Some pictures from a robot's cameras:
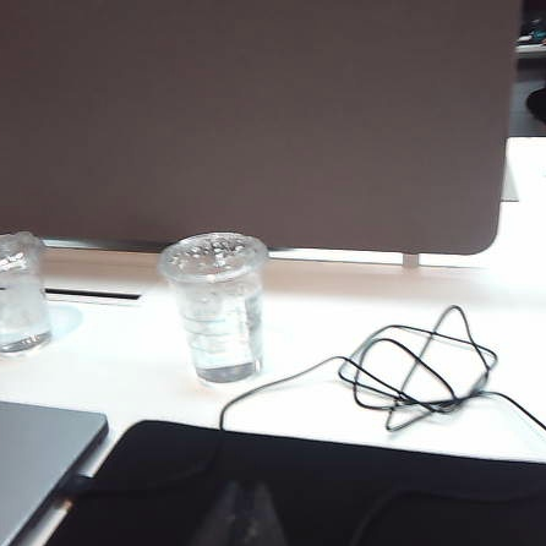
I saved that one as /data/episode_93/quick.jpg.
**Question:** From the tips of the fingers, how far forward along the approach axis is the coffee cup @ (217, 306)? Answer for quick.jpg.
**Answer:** 32.5 cm

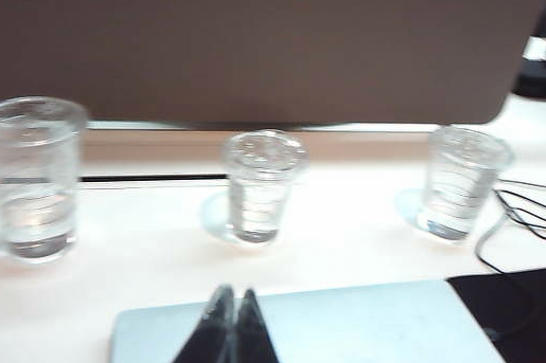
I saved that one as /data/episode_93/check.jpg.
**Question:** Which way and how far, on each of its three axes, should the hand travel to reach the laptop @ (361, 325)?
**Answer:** right 7.6 cm / down 30.1 cm / forward 22.6 cm

